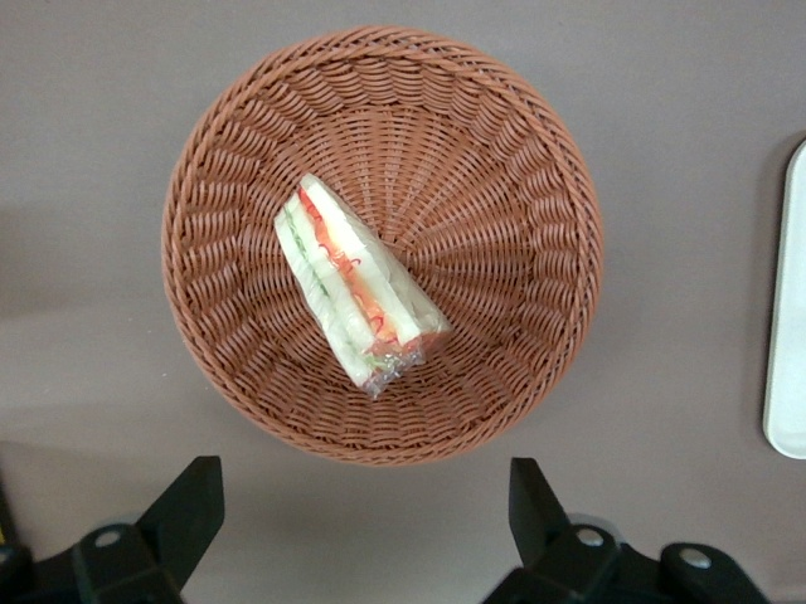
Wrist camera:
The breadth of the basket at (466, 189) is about 28.6 cm.
